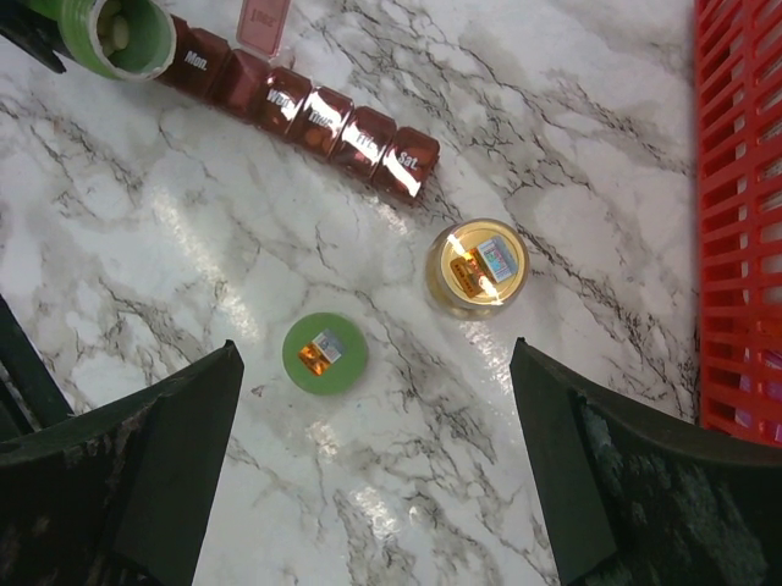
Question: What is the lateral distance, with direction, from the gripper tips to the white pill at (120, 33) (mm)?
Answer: Around 129 mm to the left.

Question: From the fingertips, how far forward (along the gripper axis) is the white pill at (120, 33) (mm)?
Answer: Approx. 172 mm.

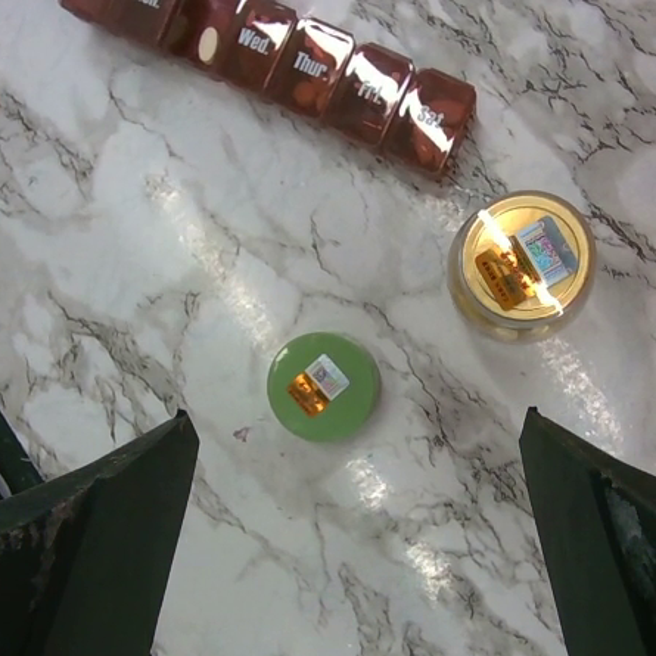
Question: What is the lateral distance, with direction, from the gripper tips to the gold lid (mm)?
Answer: Around 39 mm to the right.

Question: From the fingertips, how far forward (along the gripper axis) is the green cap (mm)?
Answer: Approx. 81 mm.

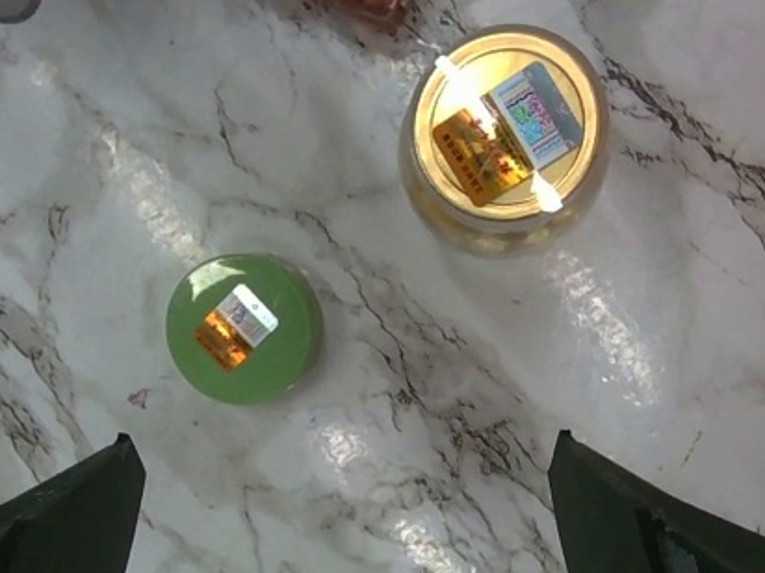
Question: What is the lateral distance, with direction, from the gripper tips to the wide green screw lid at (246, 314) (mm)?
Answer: Around 34 mm to the left.

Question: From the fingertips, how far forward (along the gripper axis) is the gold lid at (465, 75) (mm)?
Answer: Approx. 54 mm.

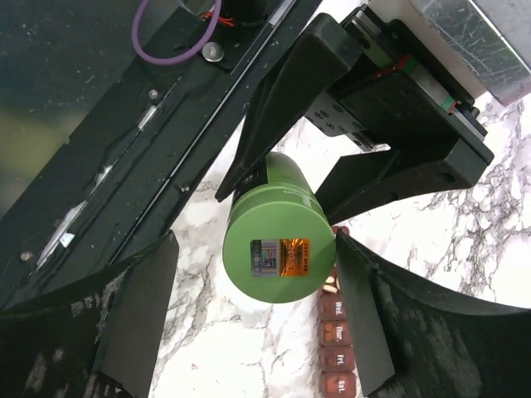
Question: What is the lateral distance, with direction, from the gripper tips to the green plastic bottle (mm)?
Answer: Around 11 mm to the right.

